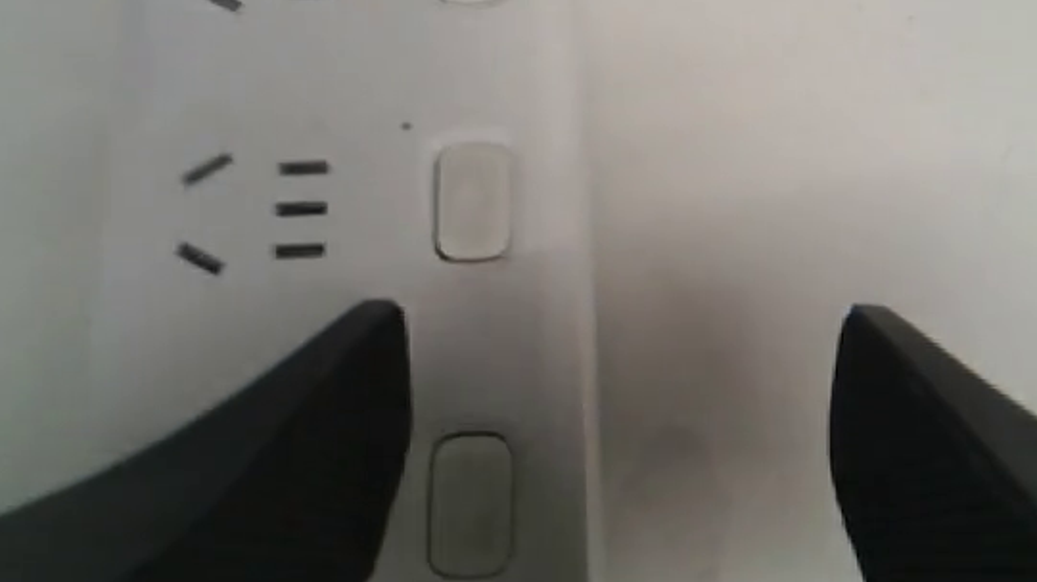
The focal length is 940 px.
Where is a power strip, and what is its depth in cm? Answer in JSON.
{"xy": [347, 123], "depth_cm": 14.7}
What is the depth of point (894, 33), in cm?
18.0
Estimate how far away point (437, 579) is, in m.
0.127
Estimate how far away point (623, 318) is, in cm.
16.4
